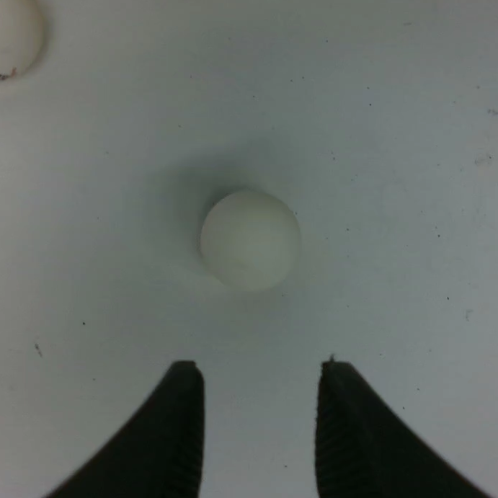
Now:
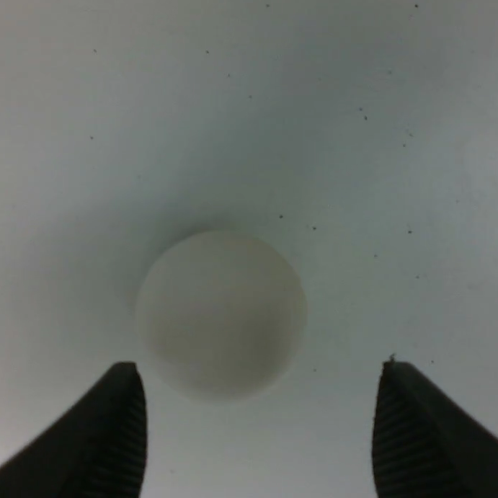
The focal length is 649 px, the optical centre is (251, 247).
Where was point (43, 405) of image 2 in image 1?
[122, 278]
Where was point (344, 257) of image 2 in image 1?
[309, 235]
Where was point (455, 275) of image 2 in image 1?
[367, 261]
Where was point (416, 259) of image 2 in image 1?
[348, 246]
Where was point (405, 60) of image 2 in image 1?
[359, 132]
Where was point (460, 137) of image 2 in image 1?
[382, 183]
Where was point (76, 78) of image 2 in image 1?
[175, 90]
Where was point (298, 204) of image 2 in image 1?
[288, 197]
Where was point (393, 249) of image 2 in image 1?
[337, 237]
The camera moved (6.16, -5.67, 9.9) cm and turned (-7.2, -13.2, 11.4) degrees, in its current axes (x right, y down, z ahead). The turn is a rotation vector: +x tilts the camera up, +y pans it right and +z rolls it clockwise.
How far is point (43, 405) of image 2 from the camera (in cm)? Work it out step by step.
In image 1: (122, 278)
Lens distortion: small
Corrected for the turn = (122, 278) rotated by (7.2, 13.2, -11.4) degrees = (273, 206)
Parallax in x = 273 − 43 = 230 px
Pixels from centre = 273 − 251 = 22 px
Depth = (focal length × move right − pixels from centre × move ahead) / parallax = (649 × 6.16 − 22 × 9.9) / 230 = (3997.84 − 217.8) / 230 = 3780.04 / 230 = 16.4 cm
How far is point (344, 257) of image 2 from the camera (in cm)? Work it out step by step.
In image 1: (309, 235)
Lens distortion: small
Corrected for the turn = (309, 235) rotated by (7.2, 13.2, -11.4) degrees = (454, 123)
Parallax in y = 123 − 257 = -134 px
Pixels from centre = 123 − 247 = -124 px
Depth = (focal length × move down − pixels from centre × move ahead) / parallax = (649 × (-5.67) − (-124) × 9.9) / (-134) = (-3679.83 − (-1227.6)) / (-134) = -2452.23 / (-134) = 18.3 cm
